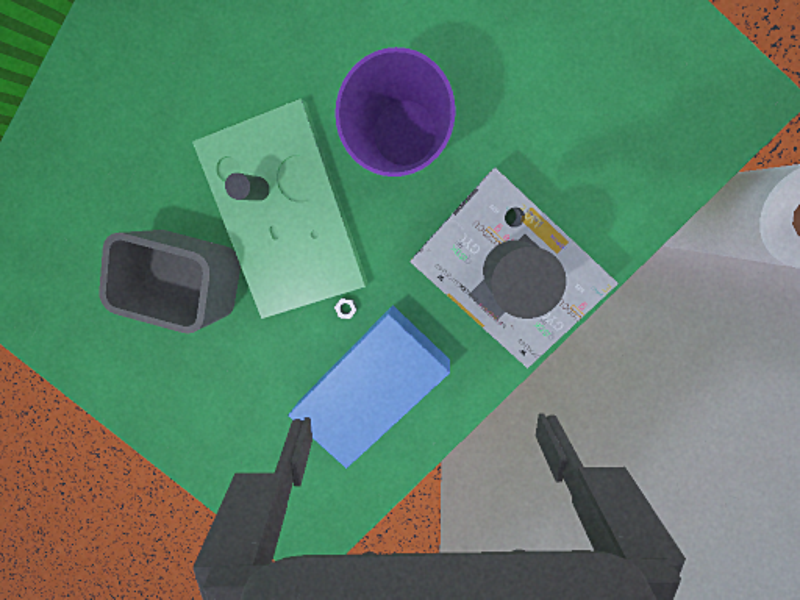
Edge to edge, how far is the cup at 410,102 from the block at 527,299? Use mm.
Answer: roughly 44mm
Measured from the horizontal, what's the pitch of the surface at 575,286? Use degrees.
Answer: roughly 0 deg
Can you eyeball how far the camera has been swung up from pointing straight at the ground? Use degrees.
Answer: roughly 13 deg
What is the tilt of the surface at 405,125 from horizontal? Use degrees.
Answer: roughly 0 deg
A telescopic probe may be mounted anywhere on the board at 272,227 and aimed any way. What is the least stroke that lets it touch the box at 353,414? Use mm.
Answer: roughly 33mm
